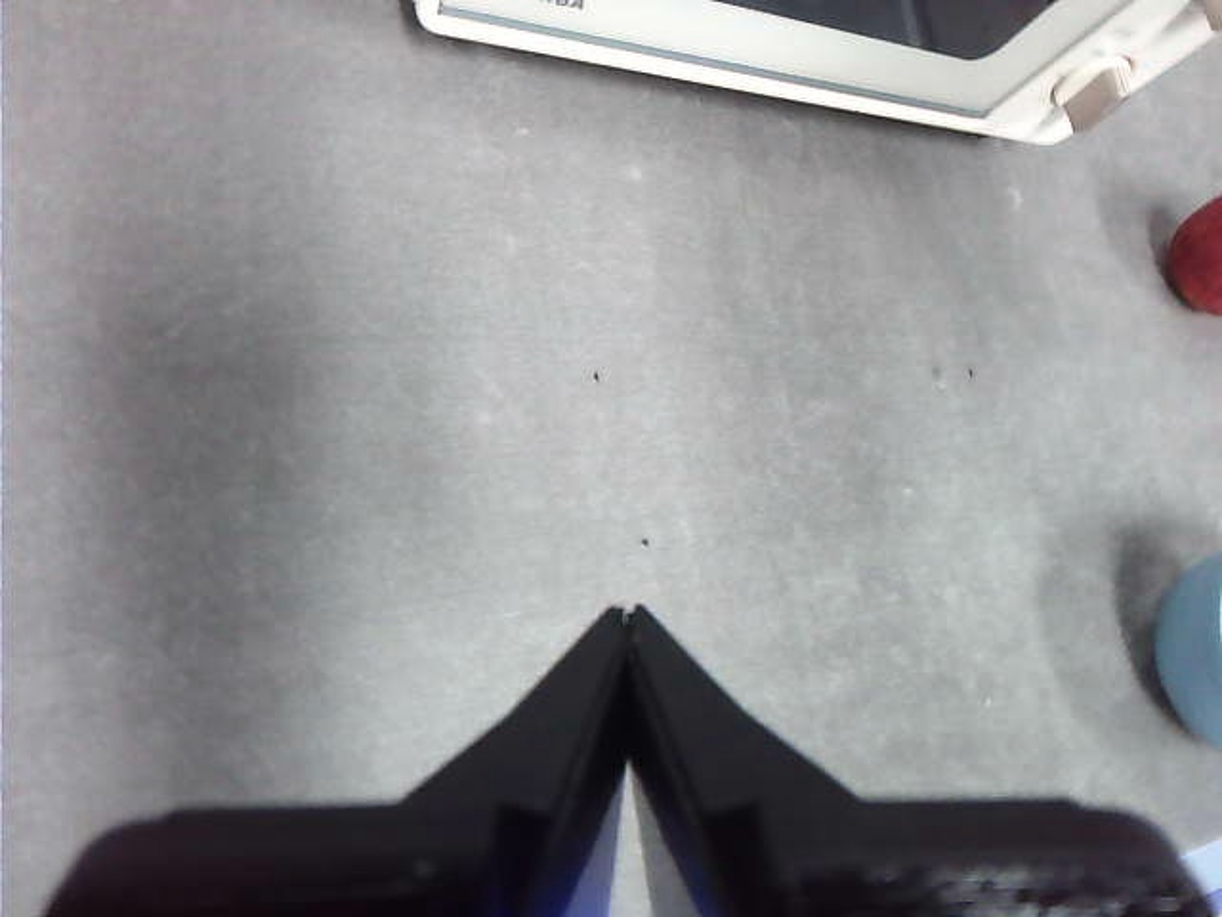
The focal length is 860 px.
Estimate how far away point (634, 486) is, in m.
0.359
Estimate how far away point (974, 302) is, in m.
0.474
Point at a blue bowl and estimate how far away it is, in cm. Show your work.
Position in the image: (1190, 616)
Edge pixels: (1188, 572), (1188, 726)
Apparent size = 726 - 572 = 154 px
Real size: about 7.6 cm
Depth = focal length * real size / apparent size = 860 * 7.6 / 154 = 42.4 cm
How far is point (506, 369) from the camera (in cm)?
34.9
